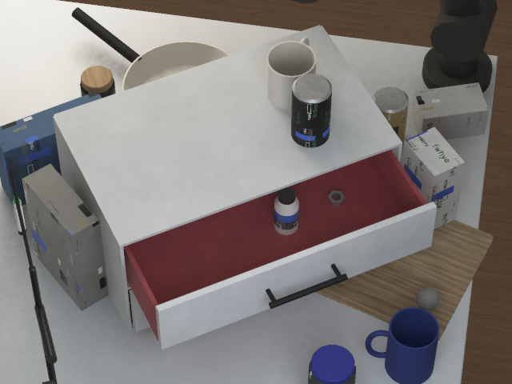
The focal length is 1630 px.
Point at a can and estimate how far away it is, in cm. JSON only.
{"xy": [311, 110], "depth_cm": 268.7}
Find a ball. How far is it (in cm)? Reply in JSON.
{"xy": [428, 298], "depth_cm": 283.2}
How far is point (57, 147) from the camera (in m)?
2.935
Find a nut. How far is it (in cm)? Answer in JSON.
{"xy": [335, 202], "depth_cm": 282.8}
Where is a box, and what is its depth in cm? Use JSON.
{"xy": [451, 110], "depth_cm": 305.9}
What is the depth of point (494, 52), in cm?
452.4
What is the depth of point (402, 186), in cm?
278.8
